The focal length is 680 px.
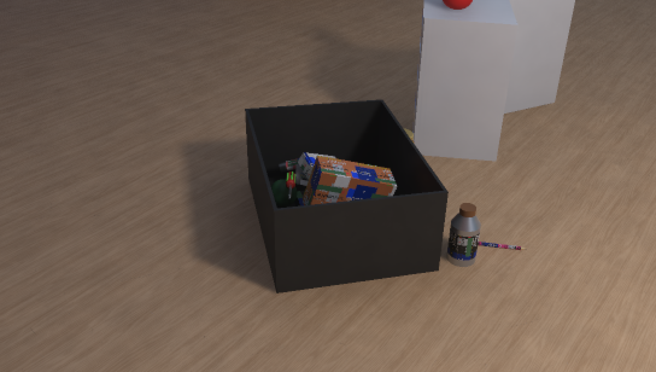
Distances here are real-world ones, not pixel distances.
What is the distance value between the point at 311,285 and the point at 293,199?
24.4 cm

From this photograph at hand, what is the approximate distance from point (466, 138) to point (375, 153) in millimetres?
226

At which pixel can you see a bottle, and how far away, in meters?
(463, 237), 1.216 meters

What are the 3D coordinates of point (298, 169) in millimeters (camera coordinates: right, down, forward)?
(-61, -34, 1435)

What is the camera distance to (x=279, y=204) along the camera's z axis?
54.29 inches

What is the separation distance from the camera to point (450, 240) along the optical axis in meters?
1.244

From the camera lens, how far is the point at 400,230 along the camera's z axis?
1172mm

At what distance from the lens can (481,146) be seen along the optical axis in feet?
5.232

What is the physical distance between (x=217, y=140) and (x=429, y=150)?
1.695ft

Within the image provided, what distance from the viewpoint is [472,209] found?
1208mm

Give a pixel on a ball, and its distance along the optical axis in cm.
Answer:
[282,193], 136.5 cm

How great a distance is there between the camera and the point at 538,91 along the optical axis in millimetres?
1861

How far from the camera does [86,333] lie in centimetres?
109.5

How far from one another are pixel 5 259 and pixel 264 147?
1.760 feet

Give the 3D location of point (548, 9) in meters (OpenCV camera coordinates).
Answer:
(0.574, -0.461, 1.734)

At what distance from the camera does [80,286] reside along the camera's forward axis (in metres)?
1.195
